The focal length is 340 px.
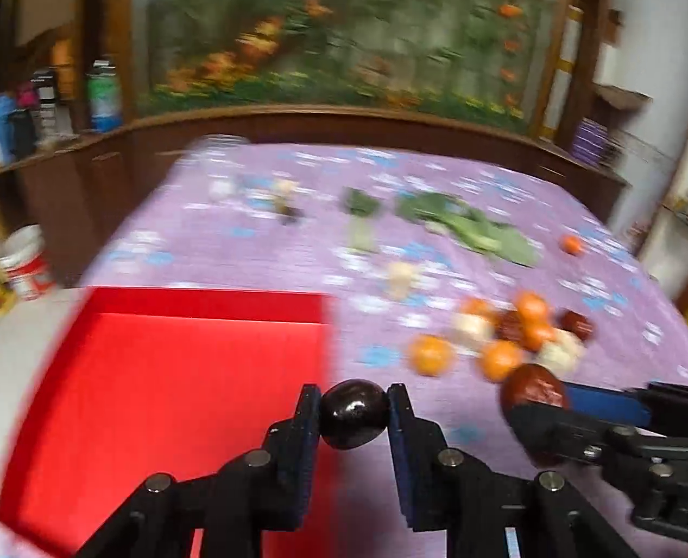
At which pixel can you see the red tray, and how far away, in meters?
(166,403), 0.209 meters

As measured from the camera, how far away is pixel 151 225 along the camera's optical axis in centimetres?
39.0

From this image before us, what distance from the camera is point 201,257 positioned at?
0.352m

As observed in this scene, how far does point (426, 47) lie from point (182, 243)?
129.8 cm

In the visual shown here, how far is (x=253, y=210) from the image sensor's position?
17.29 inches

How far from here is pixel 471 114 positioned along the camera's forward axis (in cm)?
126.3

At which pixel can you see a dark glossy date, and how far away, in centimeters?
(354, 412), 10.8 centimeters

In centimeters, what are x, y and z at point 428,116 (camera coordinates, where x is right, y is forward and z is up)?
(33.9, 123.3, 67.6)

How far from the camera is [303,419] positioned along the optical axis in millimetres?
97

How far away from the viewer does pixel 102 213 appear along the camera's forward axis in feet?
3.849

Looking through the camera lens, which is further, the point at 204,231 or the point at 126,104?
the point at 126,104

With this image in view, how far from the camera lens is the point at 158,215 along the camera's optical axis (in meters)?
0.414

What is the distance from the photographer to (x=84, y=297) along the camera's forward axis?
241mm

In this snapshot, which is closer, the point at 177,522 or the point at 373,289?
the point at 177,522

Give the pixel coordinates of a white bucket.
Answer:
(25, 262)

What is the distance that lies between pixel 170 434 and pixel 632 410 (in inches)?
10.78

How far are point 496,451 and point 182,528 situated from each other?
0.216m

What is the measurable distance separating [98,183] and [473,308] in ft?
4.858

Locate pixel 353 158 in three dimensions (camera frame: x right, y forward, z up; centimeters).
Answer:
(1.8, 61.8, 23.5)
